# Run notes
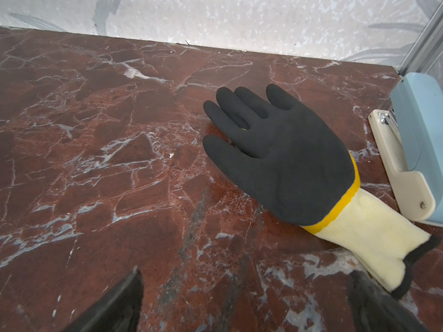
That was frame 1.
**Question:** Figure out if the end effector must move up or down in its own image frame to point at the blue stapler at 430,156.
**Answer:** Up

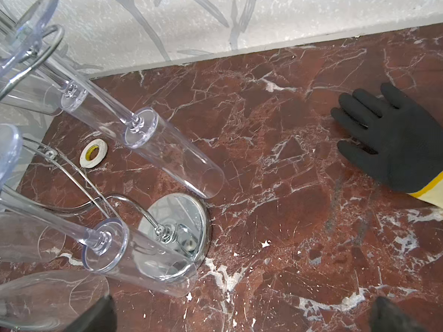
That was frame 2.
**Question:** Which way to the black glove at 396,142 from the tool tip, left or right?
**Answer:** Right

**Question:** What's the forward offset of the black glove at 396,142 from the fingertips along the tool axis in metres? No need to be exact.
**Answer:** 0.26 metres

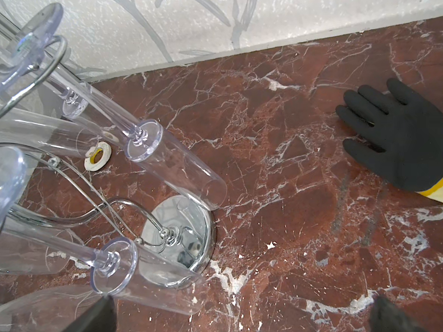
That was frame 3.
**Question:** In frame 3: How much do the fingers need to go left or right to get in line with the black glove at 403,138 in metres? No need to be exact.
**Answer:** Right by 0.22 metres

